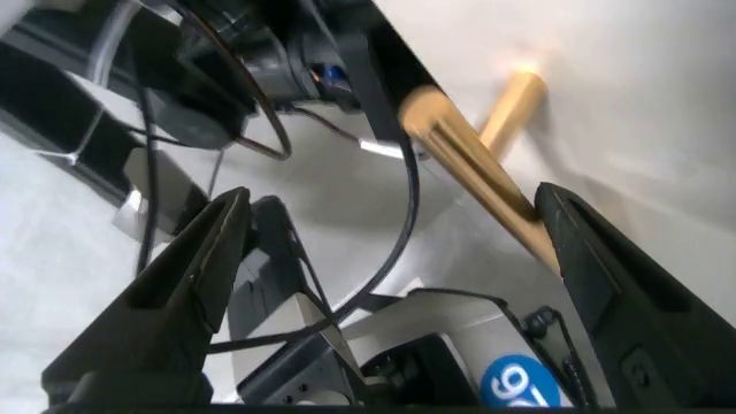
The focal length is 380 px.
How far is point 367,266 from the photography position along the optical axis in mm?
1038

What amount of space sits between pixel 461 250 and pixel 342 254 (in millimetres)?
304

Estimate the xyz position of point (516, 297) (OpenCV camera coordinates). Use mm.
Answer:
(299, 182, 747)

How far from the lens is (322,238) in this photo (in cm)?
91.3

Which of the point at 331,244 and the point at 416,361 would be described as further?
the point at 331,244

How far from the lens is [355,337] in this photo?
2.272 feet

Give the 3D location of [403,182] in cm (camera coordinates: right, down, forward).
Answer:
(8.5, -5.3, 86.8)

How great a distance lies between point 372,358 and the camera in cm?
65.4

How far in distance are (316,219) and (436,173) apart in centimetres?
29.6

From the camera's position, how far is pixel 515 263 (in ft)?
2.542

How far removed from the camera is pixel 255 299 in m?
0.515

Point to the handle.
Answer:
[467,167]

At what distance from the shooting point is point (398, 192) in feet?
2.904

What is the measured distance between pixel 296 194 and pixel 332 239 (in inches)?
6.96

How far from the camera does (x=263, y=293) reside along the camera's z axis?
511 mm

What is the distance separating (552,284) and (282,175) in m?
0.570
